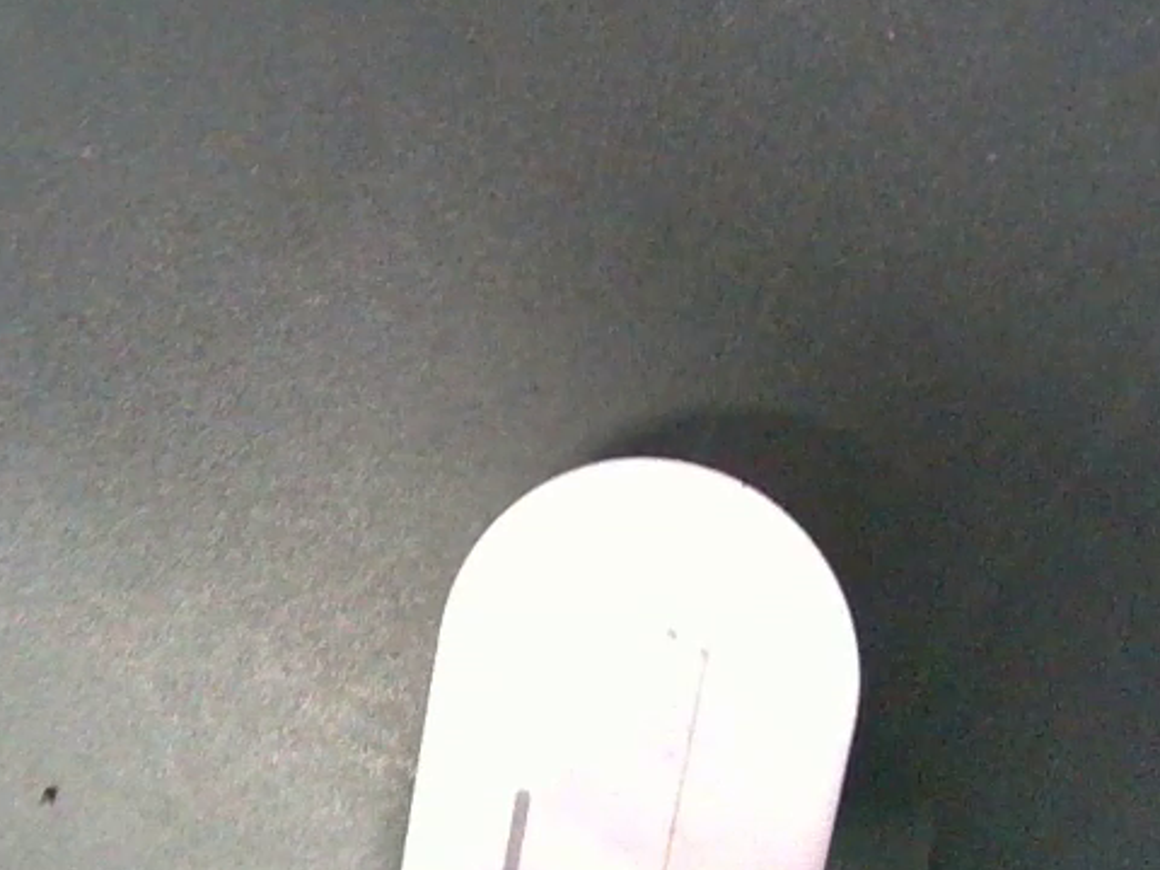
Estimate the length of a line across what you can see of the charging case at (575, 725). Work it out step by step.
True size ≈ 4.0 cm
Opposite edges: (429, 703), (845, 766)
Size in the image = sqrt((845 - 429)^2 + (766 - 703)^2) = 421 px
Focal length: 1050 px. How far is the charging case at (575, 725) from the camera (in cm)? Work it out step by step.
Distance from the camera = focal length * true size / size in the image = 1050 * 4.0 / 421 = 10.0 cm
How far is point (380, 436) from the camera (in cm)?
11.7
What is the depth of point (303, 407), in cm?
11.9
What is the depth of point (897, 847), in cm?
11.0
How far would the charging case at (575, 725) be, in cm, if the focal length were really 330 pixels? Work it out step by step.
Distance from the camera = focal length * true size / size in the image = 330 * 4.0 / 421 = 3.1 cm
